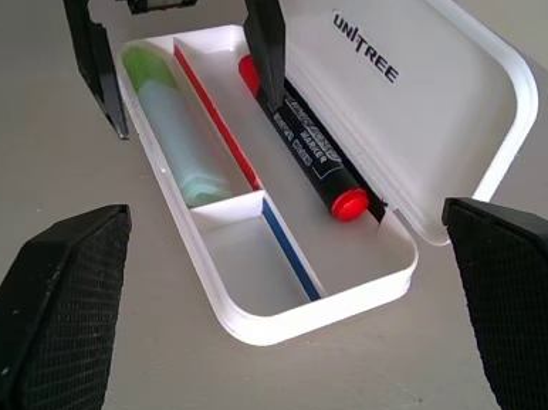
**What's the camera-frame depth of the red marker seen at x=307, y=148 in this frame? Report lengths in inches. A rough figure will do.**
11 in

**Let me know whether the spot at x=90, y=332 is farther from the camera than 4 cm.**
yes

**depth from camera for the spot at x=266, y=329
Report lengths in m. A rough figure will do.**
0.22 m

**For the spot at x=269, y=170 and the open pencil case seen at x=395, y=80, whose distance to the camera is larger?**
the spot at x=269, y=170

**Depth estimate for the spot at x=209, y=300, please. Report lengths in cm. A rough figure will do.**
24 cm

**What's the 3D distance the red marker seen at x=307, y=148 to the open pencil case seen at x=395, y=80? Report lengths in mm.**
55 mm

